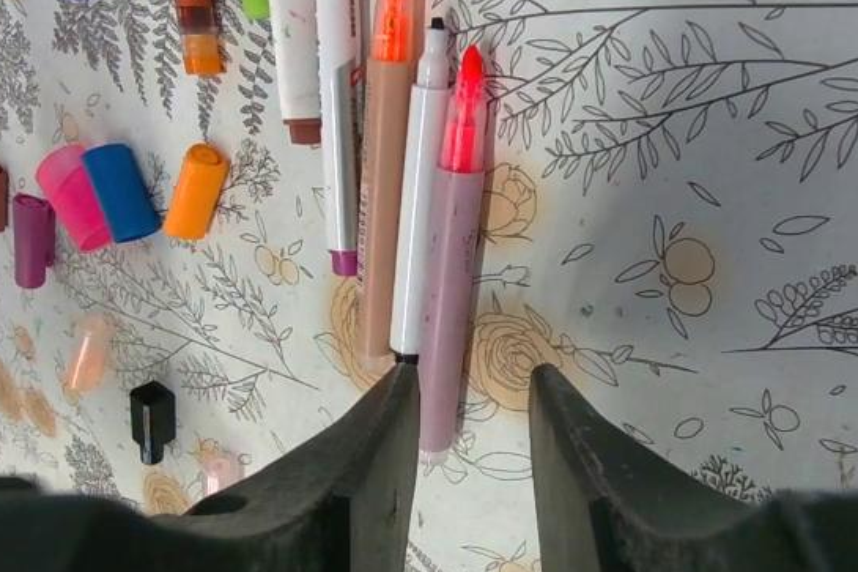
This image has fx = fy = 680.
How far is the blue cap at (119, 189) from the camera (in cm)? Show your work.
Actual span ≈ 3.2 cm
Opposite edges: (102, 146), (140, 238)
Span in pixels = √((140 − 102)² + (238 − 146)²) = 100 px
Distance = focal length × actual span / span in pixels = 680 × 3.2 / 100 = 21.8 cm
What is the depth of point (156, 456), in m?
0.273
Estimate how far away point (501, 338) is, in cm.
16.8
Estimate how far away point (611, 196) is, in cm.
14.2
